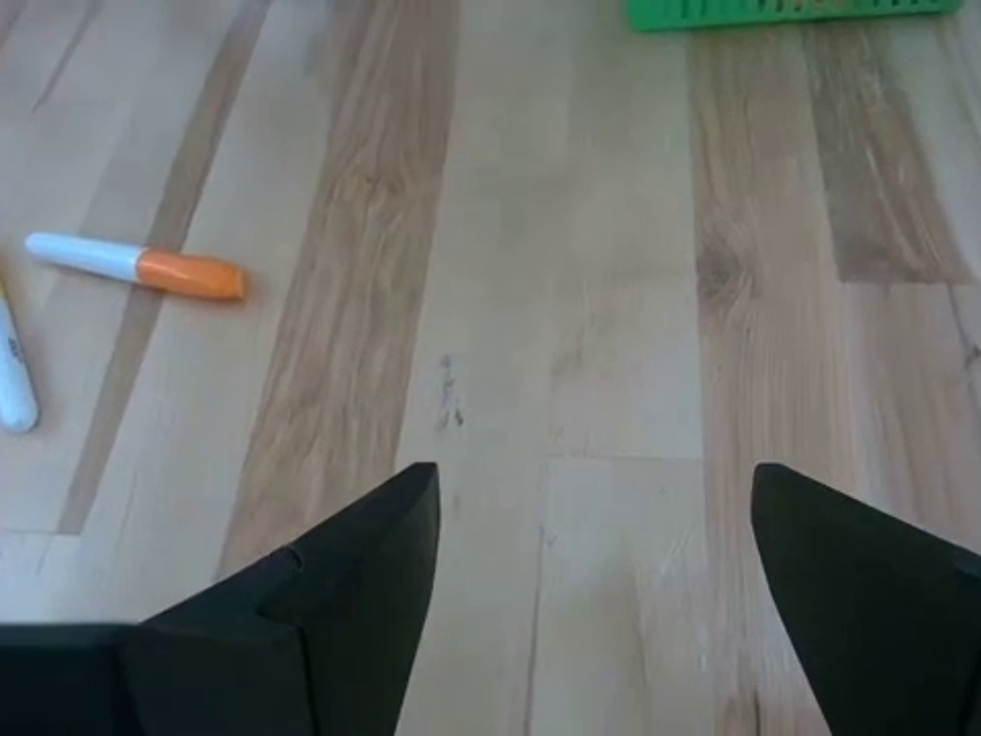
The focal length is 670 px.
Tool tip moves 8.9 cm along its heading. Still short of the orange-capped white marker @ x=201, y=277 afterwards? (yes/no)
yes
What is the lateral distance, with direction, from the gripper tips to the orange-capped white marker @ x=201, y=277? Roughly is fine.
Around 12 cm to the left.
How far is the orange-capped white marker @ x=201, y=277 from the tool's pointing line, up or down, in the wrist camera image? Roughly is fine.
I'd say 1 cm up.
